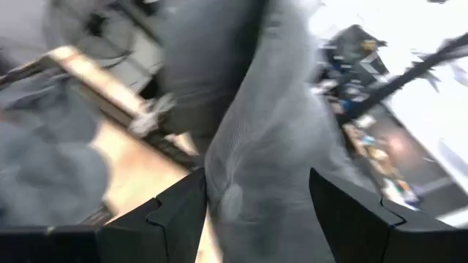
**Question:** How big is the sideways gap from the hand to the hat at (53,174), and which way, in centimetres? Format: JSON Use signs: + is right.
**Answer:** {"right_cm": -25.7}

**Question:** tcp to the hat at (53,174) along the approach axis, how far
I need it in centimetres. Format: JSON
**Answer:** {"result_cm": 18.1}

